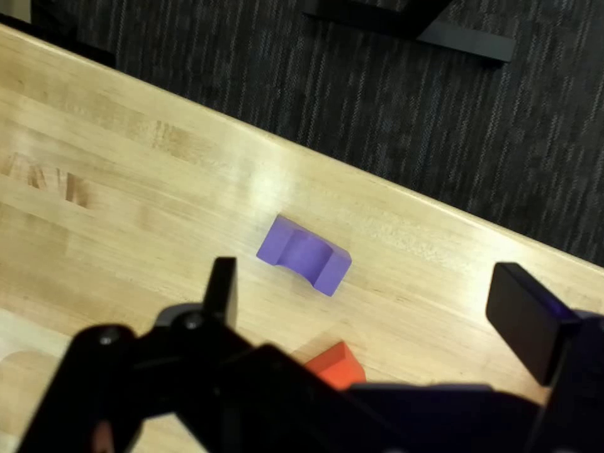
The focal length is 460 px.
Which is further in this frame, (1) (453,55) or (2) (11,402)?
(1) (453,55)

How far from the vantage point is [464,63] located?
1.32 meters

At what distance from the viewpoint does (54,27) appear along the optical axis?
1.16m

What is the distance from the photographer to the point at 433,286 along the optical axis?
1.432ft

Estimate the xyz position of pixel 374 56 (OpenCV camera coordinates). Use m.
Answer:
(0.203, -0.480, 1.311)

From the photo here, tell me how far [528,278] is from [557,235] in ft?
4.62

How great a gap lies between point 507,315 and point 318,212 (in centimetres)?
28.6

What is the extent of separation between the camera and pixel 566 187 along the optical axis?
1365mm

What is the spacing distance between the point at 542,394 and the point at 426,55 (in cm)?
108.2

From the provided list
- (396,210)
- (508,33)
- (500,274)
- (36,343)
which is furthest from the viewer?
(508,33)

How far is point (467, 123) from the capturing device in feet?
4.40

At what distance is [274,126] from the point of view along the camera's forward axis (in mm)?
1343

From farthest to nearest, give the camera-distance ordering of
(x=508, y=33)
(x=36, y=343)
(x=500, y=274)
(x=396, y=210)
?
1. (x=508, y=33)
2. (x=36, y=343)
3. (x=396, y=210)
4. (x=500, y=274)

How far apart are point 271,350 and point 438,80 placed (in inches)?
53.59

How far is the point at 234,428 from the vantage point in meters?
0.10

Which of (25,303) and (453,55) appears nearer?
(25,303)

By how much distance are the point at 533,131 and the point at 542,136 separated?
0.03 m

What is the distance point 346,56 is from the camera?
130.9cm

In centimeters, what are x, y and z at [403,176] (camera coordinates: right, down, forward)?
(29.6, -14.7, 136.8)

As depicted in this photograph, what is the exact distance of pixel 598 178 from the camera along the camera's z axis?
1.36 meters

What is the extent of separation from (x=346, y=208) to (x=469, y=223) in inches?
4.40

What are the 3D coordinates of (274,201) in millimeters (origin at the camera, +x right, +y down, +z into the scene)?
(-26, -24, 429)
